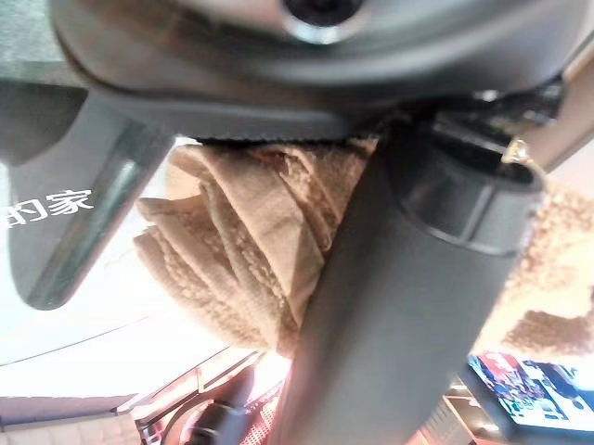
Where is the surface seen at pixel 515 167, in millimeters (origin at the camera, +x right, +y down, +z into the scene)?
(39, -12, 53)

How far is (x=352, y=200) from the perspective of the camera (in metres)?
0.066

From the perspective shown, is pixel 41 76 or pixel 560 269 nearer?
pixel 560 269

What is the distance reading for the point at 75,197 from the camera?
205 millimetres

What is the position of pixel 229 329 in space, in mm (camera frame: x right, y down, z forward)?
(-25, 30, 88)

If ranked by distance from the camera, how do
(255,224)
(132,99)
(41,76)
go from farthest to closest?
1. (41,76)
2. (255,224)
3. (132,99)

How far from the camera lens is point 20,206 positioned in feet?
0.642

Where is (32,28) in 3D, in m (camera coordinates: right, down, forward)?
(-0.131, -0.097, 0.129)

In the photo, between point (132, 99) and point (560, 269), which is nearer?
point (132, 99)

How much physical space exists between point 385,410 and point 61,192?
245mm

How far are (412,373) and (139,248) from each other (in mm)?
85

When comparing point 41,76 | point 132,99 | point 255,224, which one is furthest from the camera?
point 41,76

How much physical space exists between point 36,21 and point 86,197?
0.377 feet

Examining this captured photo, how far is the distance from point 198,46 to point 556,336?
0.403 feet

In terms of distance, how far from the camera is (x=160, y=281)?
8.8 cm

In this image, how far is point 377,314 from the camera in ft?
0.193

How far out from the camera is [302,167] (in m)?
0.074

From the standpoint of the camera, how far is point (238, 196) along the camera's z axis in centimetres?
7.6

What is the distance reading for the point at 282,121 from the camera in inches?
2.36

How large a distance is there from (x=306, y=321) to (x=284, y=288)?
11 millimetres

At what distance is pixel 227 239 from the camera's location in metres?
0.082

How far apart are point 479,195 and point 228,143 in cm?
6.0

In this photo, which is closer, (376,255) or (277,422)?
(376,255)
